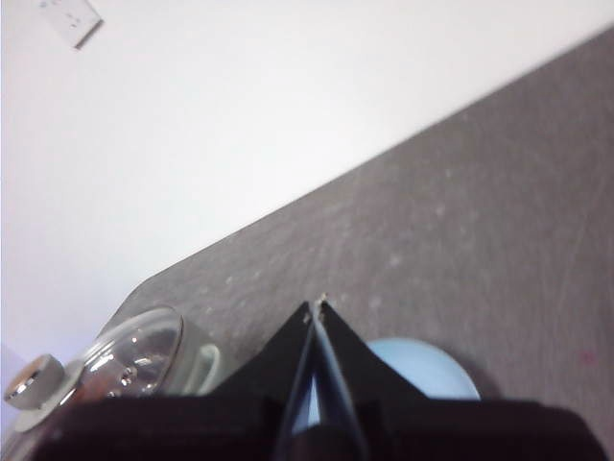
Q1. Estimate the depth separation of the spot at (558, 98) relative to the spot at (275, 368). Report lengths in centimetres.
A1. 48.1 cm.

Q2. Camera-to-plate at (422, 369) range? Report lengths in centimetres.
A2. 36.0 cm.

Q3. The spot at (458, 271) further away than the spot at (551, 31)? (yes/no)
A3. No.

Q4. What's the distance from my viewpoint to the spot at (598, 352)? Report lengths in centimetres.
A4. 29.6 cm.

